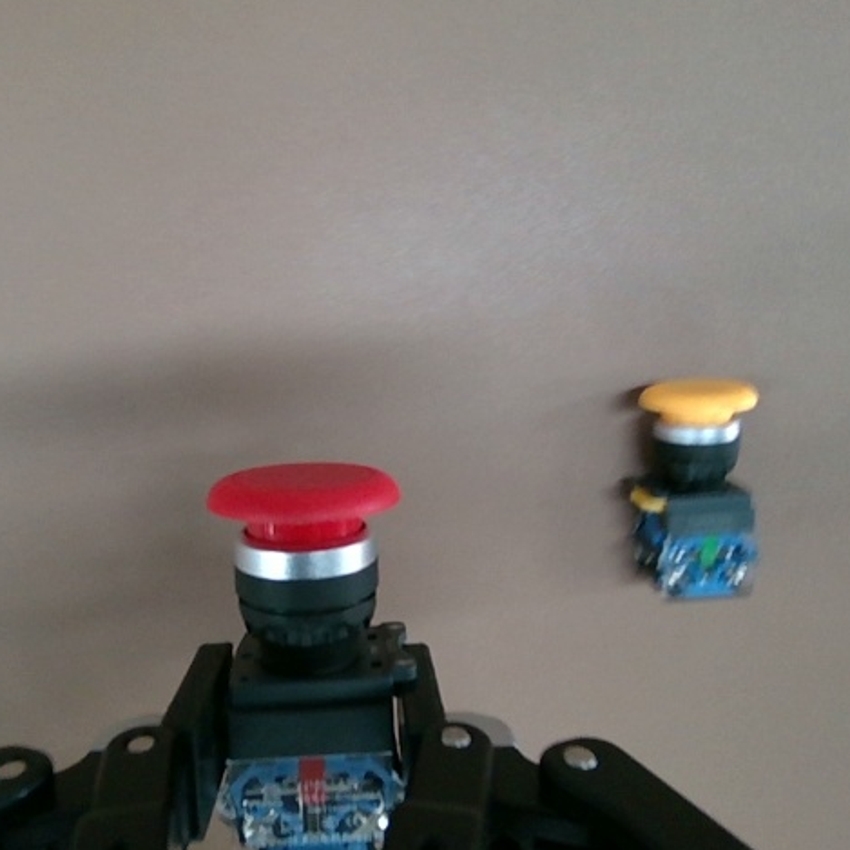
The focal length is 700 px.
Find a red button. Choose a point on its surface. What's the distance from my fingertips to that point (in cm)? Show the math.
Where the fingertips would meet: at (313, 680), depth ≈ 16.4 cm
Red button: at (309, 504), depth ≈ 13.7 cm
Ahead = object depth - fingertip depth = 13.7 - 16.4 = -2.7 cm
Right of the fingertips ≈ 0.1 cm
Down from the fingertips ≈ -4.4 cm
Distance = sqrt(ahead^2 + right^2 + down^2) = sqrt((-2.7)^2 + 0.1^2 + (-4.4)^2) = 5.2 cm
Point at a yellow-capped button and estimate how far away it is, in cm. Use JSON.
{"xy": [687, 403], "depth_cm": 24.5}
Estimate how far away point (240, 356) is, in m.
0.27
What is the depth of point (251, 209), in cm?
25.8
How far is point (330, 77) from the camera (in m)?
0.25
